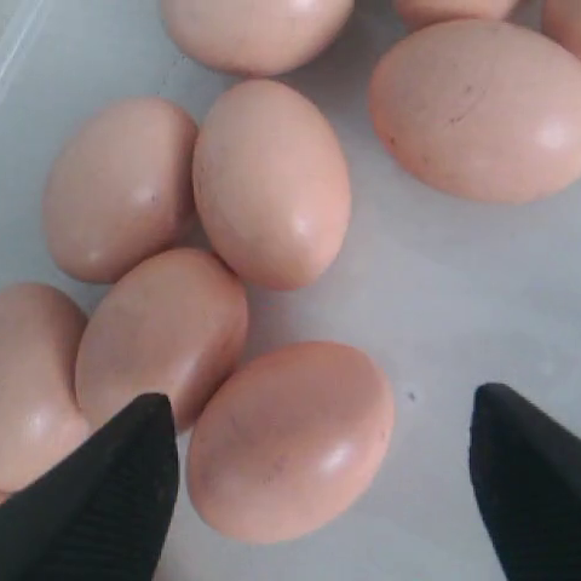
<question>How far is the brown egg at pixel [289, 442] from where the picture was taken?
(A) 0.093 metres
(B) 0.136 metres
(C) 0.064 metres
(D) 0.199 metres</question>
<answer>B</answer>
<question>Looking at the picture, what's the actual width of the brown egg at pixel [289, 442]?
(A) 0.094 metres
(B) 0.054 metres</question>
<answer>B</answer>
